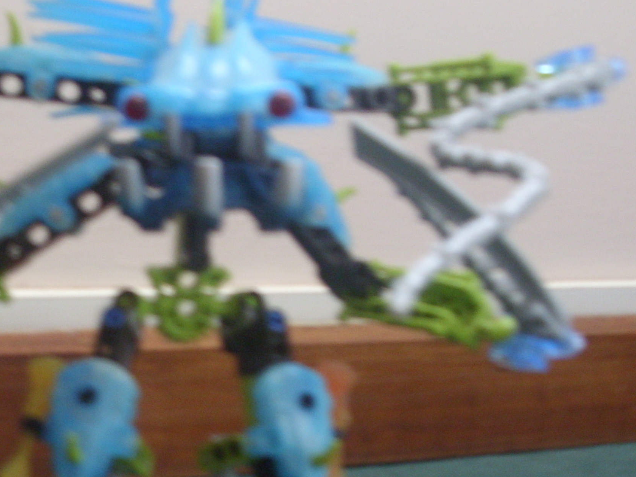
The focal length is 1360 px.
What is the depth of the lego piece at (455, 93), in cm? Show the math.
Edges: (392, 84), (527, 69)
Real span ≈ 3.7 cm
Apparent span = √((527 − 392)² + (84 − 69)²) = 136 px
Distance = focal length × real span / apparent span = 1360 × 3.7 / 136 = 37.0 cm
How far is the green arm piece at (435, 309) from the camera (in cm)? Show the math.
Edges: (346, 300), (509, 336)
Real span ≈ 4.5 cm
Apparent span = √((509 − 346)² + (336 − 300)²) = 167 px
Distance = focal length × real span / apparent span = 1360 × 4.5 / 167 = 36.6 cm
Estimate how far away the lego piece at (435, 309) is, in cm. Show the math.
Edges: (345, 301), (508, 336)
Real span ≈ 4.5 cm
Apparent span = √((508 − 345)² + (336 − 301)²) = 167 px
Distance = focal length × real span / apparent span = 1360 × 4.5 / 167 = 36.6 cm
